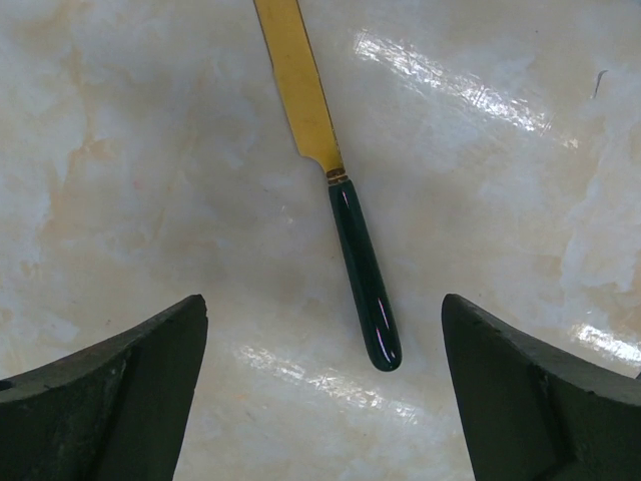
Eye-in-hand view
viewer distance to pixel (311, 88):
15.5 cm
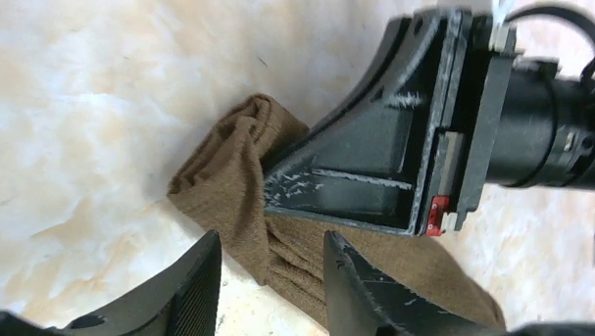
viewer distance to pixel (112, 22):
19.3 cm
